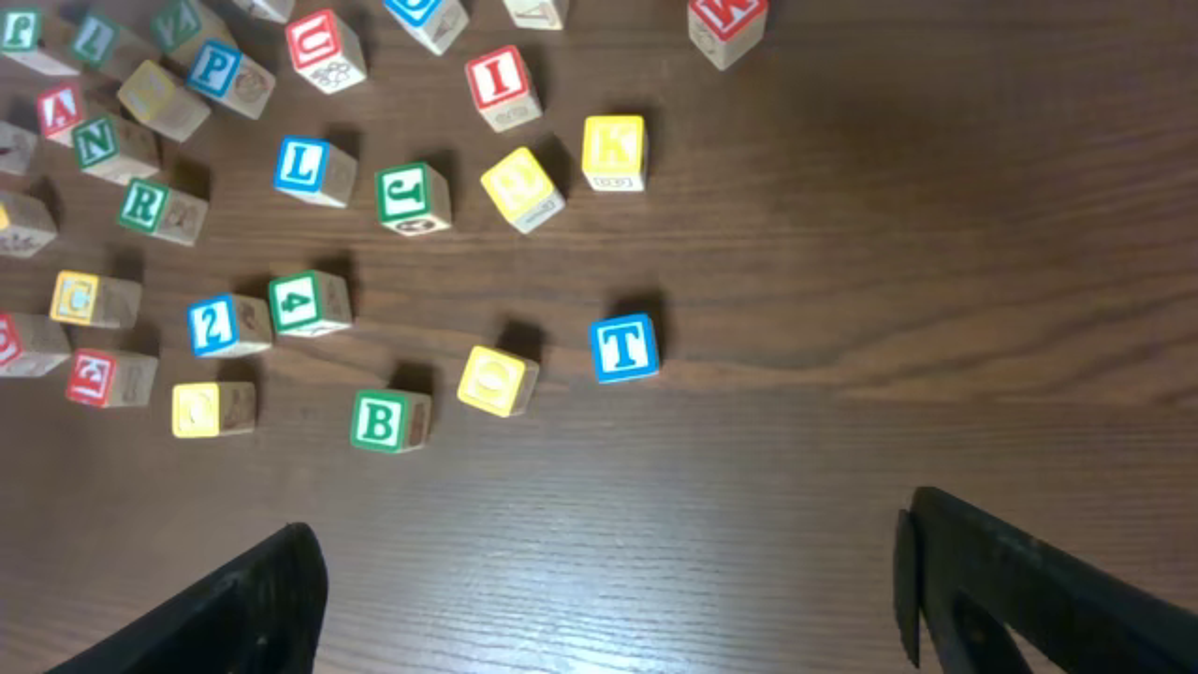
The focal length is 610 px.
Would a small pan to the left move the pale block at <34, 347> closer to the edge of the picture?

no

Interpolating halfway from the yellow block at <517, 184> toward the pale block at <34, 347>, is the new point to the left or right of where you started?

left

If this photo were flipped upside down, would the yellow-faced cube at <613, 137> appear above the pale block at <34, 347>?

no

